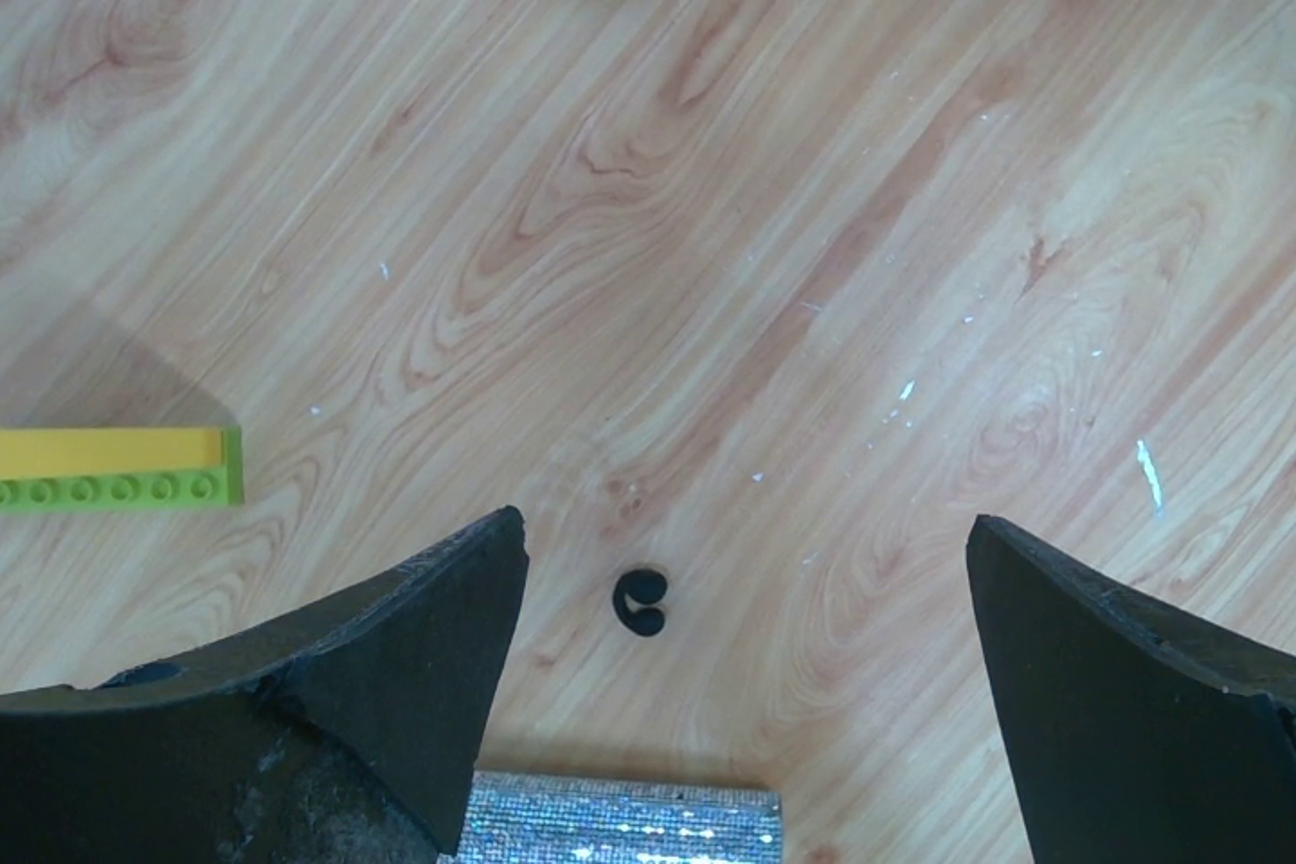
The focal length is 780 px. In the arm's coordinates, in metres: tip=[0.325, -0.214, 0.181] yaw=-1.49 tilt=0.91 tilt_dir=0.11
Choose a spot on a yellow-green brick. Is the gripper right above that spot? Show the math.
Yellow-green brick: pixel (103, 468)
Spot straight below the gripper: (764, 491)
Error right in the image: about -0.229 m
Error up in the image: about 0.008 m
Image right, in the arm's axes = (cos(yaw), sin(yaw)) = (cos(-1.49), sin(-1.49)) = (0.081, -0.997)
Image up, in the arm's axes = (-sin(yaw), cos(yaw)) = (0.997, 0.081)
Move = error right * image right + error up * image up = -0.229 * (0.081, -0.997) + 0.008 * (0.997, 0.081) = (-0.011, 0.229) m
Target = tip + move = (0.325, -0.214) + (-0.011, 0.229) = (0.314, 0.015) m
Length of the move = sqrt((-0.011)^2 + 0.229^2) = 0.229 m
Lined up (within 0.02 m)? 0.229 >= 0.02, so no
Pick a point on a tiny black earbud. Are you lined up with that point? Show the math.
Tiny black earbud: pixel (641, 602)
Spot straight below the gripper: (764, 491)
Error right in the image: about -0.049 m
Error up in the image: about -0.044 m
Image right, in the arm's axes = (cos(yaw), sin(yaw)) = (cos(-1.49), sin(-1.49)) = (0.081, -0.997)
Image up, in the arm's axes = (-sin(yaw), cos(yaw)) = (0.997, 0.081)
Move = error right * image right + error up * image up = -0.049 * (0.081, -0.997) + (-0.044) * (0.997, 0.081) = (-0.048, 0.045) m
Target = tip + move = (0.325, -0.214) + (-0.048, 0.045) = (0.277, -0.169) m
Length of the move = sqrt((-0.048)^2 + 0.045^2) = 0.066 m
Lined up (within 0.02 m)? 0.066 >= 0.02, so no
